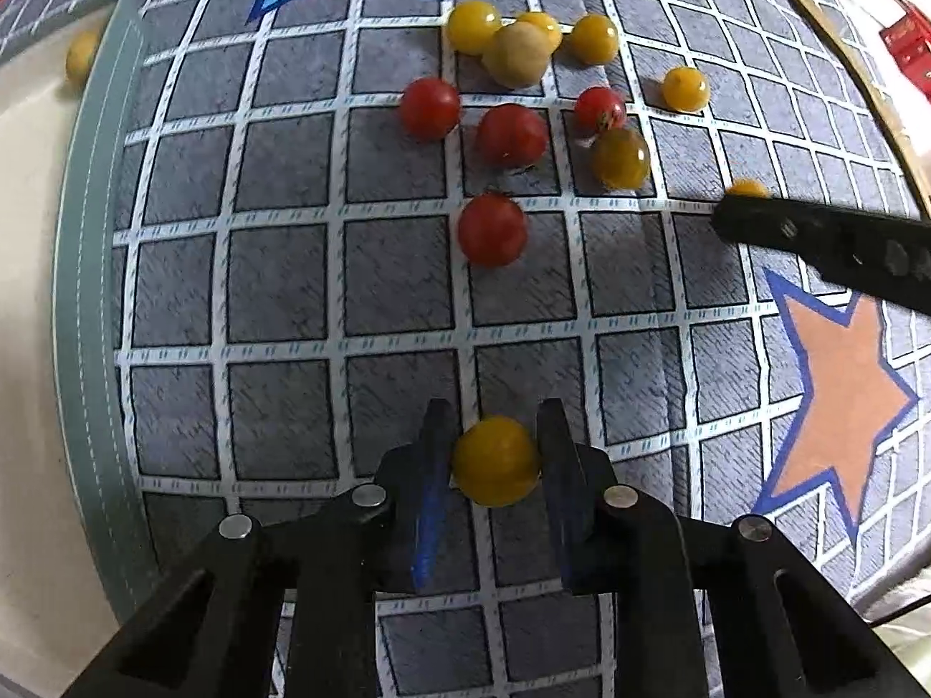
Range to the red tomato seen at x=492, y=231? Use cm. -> Maybe 12.6 cm.
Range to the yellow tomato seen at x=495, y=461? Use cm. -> Maybe 11.0 cm.
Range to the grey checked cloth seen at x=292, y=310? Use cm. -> Maybe 12.6 cm.
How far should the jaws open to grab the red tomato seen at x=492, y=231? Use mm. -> Just about 21 mm.
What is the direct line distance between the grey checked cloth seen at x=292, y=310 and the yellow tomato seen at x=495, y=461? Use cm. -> Just about 7.5 cm.
